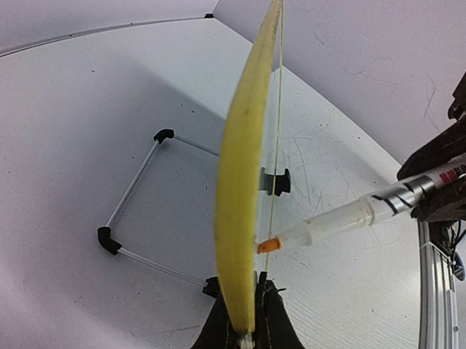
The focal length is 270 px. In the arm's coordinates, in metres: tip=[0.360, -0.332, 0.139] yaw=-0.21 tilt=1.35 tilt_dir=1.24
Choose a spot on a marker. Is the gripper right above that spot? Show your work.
Marker: pixel (378, 206)
Spot straight below the gripper: (168, 338)
Error right in the picture: about 0.021 m
Error up in the picture: about 0.012 m
Picture right, in the arm's axes = (cos(yaw), sin(yaw)) = (cos(-0.21), sin(-0.21)) = (0.978, -0.208)
Picture up, in the arm's axes = (-sin(yaw), cos(yaw)) = (0.208, 0.978)
Move = error right * picture right + error up * picture up = 0.021 * (0.978, -0.208) + 0.012 * (0.208, 0.978) = (0.023, 0.007) m
Target = tip + move = (0.360, -0.332) + (0.023, 0.007) = (0.383, -0.325) m
Length of the move = sqrt(0.023^2 + 0.007^2) = 0.024 m
Lined up (within 0.02 m)? 0.024 >= 0.02, so no
